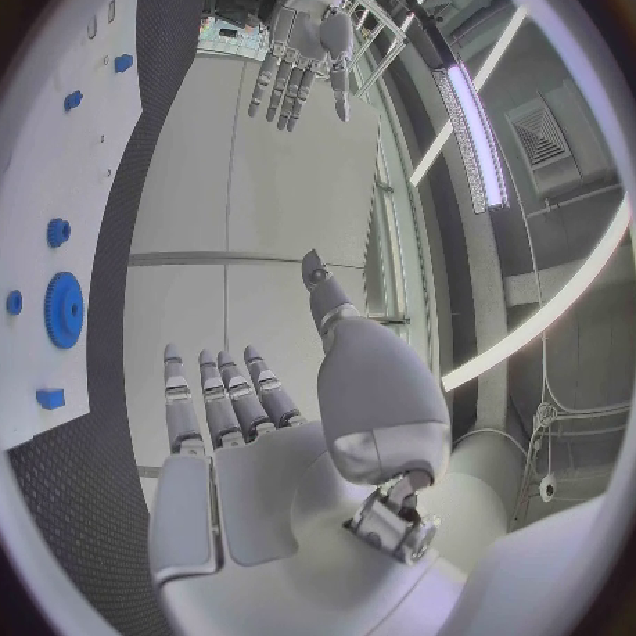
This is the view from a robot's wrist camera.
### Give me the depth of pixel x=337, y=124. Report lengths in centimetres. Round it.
approx. 88 centimetres

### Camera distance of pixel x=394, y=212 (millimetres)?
approx. 2031 millimetres

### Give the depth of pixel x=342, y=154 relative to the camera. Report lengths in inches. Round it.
approx. 37 inches

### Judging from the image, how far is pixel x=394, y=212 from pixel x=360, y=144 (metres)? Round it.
approx. 1.25 metres

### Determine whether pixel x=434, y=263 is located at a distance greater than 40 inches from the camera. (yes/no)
yes

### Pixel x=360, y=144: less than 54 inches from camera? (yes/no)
yes

